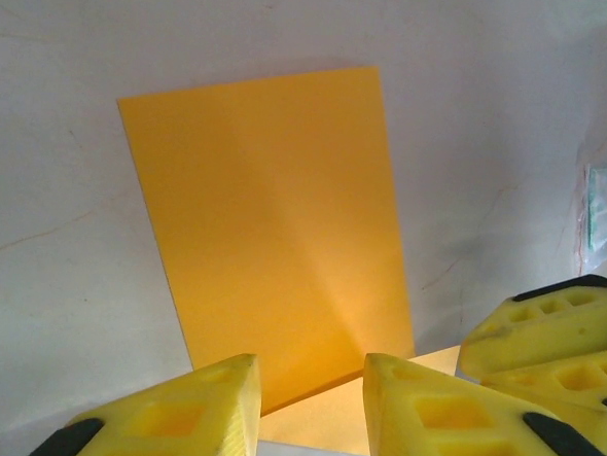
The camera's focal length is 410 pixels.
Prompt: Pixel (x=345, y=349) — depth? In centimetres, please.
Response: ~16.8cm

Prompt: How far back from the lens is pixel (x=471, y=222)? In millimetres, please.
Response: ~217mm

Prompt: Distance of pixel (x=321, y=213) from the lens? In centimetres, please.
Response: ~15.1cm

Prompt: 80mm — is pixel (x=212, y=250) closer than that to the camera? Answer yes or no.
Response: no

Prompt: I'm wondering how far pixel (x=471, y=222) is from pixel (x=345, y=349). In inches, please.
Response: ~4.1in

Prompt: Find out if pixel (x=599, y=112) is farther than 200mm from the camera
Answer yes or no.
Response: yes

